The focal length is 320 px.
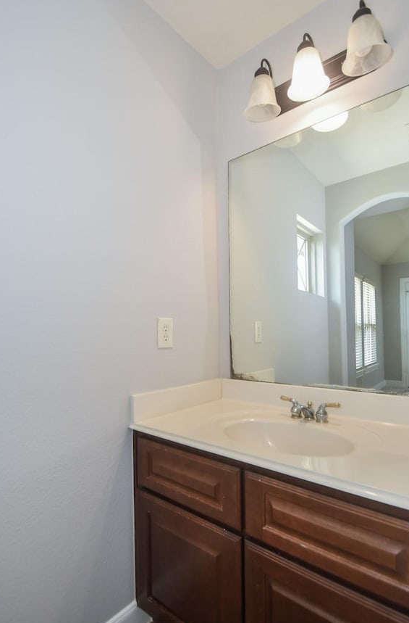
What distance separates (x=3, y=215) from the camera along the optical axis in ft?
2.97

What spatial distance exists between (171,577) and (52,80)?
1678mm

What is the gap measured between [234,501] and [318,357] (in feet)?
2.35

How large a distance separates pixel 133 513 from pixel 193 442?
485mm

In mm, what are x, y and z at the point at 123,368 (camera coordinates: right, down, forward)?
(-307, 216, 1185)

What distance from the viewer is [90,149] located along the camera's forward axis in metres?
1.14

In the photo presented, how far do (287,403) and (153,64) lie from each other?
155cm

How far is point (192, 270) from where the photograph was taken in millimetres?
1508

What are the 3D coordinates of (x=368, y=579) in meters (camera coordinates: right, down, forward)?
(0.35, 0.57, 0.65)

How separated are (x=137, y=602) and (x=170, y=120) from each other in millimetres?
1976

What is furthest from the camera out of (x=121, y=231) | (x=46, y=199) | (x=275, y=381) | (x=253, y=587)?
(x=275, y=381)

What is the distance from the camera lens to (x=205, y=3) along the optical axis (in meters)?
1.35

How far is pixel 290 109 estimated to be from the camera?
4.58 feet

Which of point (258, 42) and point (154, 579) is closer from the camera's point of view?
point (154, 579)

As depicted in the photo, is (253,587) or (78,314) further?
(78,314)

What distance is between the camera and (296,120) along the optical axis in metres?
1.39

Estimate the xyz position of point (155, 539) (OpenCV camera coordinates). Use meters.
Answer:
(-0.18, 0.81, 1.09)

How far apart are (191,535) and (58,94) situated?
1.47 metres

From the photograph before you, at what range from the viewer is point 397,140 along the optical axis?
119cm

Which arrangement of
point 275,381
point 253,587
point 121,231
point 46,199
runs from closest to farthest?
point 253,587
point 46,199
point 121,231
point 275,381

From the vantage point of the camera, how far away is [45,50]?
3.37 feet

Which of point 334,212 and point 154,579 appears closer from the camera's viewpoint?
point 154,579

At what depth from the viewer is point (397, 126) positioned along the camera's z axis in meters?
1.17
